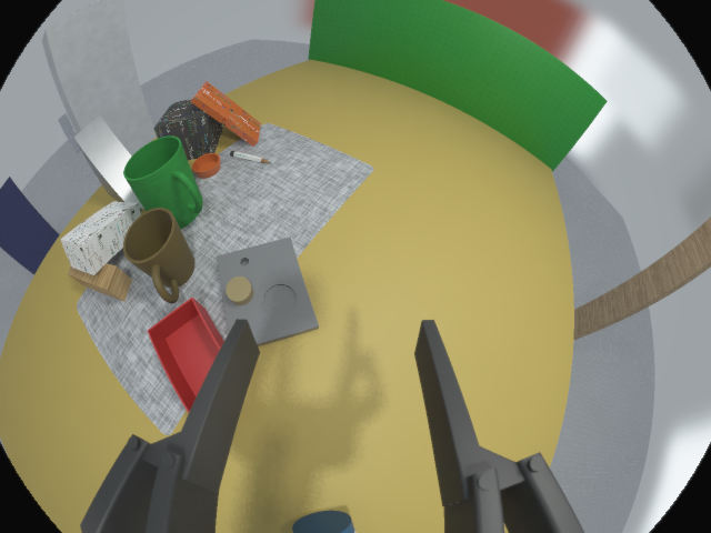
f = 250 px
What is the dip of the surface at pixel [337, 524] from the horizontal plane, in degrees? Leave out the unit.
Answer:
90
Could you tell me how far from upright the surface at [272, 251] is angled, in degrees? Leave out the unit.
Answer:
90
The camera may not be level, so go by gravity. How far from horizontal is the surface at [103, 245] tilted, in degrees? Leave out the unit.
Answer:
90
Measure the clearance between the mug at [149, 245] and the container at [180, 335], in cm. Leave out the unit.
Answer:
1.0
